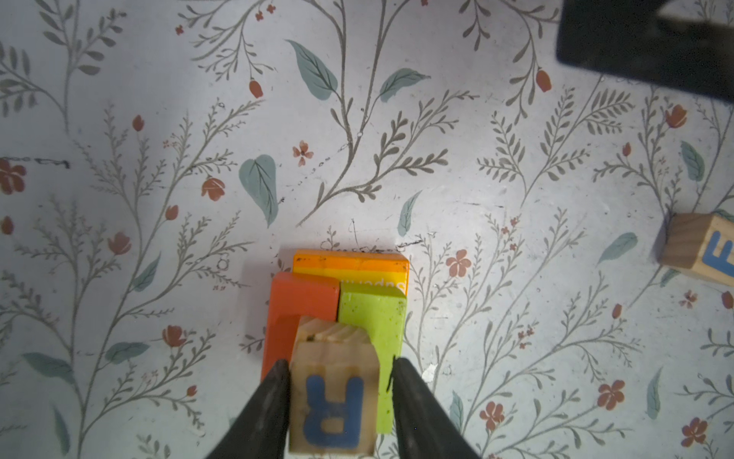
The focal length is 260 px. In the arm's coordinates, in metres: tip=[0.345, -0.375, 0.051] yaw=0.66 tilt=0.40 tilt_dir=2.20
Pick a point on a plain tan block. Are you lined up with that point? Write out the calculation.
Plain tan block: at (333, 332)
Going straight down, the gripper lands at: (343, 376)
Error right in the image ≈ -0.003 m
Error up in the image ≈ 0.011 m
Image right, in the arm's axes = (cos(yaw), sin(yaw)) = (cos(0.66), sin(0.66)) = (0.790, 0.613)
Image up, in the arm's axes = (-sin(yaw), cos(yaw)) = (-0.613, 0.790)
Move = error right × image right + error up × image up = -0.003 × (0.790, 0.613) + 0.011 × (-0.613, 0.790) = (-0.009, 0.007) m
New position = tip + move = (0.345, -0.375) + (-0.009, 0.007) = (0.336, -0.368) m
Length of the move = √((-0.009)² + 0.007²) = 0.011 m
Lined up (within 0.02 m)? 0.011 < 0.02, so yes
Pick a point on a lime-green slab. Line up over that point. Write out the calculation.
Lime-green slab: at (373, 317)
Going straight down, the gripper lands at: (343, 376)
Error right in the image ≈ 0.014 m
Error up in the image ≈ 0.012 m
Image right, in the arm's axes = (cos(yaw), sin(yaw)) = (cos(0.66), sin(0.66)) = (0.790, 0.613)
Image up, in the arm's axes = (-sin(yaw), cos(yaw)) = (-0.613, 0.790)
Move = error right × image right + error up × image up = 0.014 × (0.790, 0.613) + 0.012 × (-0.613, 0.790) = (0.004, 0.018) m
New position = tip + move = (0.345, -0.375) + (0.004, 0.018) = (0.349, -0.357) m
Length of the move = √(0.004² + 0.018²) = 0.018 m
Lined up already (within 0.02 m)? 0.018 < 0.02, so yes
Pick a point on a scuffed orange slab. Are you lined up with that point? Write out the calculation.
Scuffed orange slab: at (349, 262)
Going straight down, the gripper lands at: (343, 376)
Error right in the image ≈ 0.005 m
Error up in the image ≈ 0.032 m
Image right, in the arm's axes = (cos(yaw), sin(yaw)) = (cos(0.66), sin(0.66)) = (0.790, 0.613)
Image up, in the arm's axes = (-sin(yaw), cos(yaw)) = (-0.613, 0.790)
Move = error right × image right + error up × image up = 0.005 × (0.790, 0.613) + 0.032 × (-0.613, 0.790) = (-0.016, 0.028) m
New position = tip + move = (0.345, -0.375) + (-0.016, 0.028) = (0.329, -0.347) m
Length of the move = √((-0.016)² + 0.028²) = 0.032 m
Lined up (within 0.02 m)? 0.032 ≥ 0.02, so no
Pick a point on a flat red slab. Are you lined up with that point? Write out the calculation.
Flat red slab: at (301, 306)
Going straight down, the gripper lands at: (343, 376)
Error right in the image ≈ -0.017 m
Error up in the image ≈ 0.017 m
Image right, in the arm's axes = (cos(yaw), sin(yaw)) = (cos(0.66), sin(0.66)) = (0.790, 0.613)
Image up, in the arm's axes = (-sin(yaw), cos(yaw)) = (-0.613, 0.790)
Move = error right × image right + error up × image up = -0.017 × (0.790, 0.613) + 0.017 × (-0.613, 0.790) = (-0.024, 0.003) m
New position = tip + move = (0.345, -0.375) + (-0.024, 0.003) = (0.321, -0.372) m
Length of the move = √((-0.024)² + 0.003²) = 0.024 m
Lined up (within 0.02 m)? 0.024 ≥ 0.02, so no
